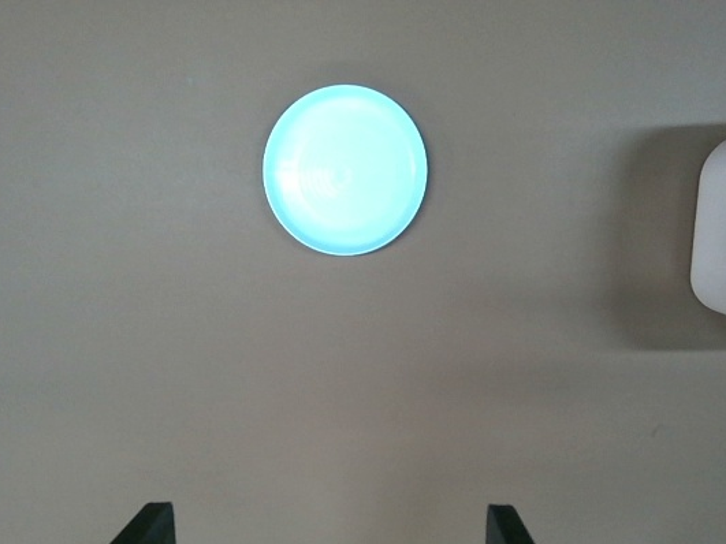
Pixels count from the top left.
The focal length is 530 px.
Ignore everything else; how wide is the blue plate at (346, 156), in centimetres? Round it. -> Just about 19 cm.
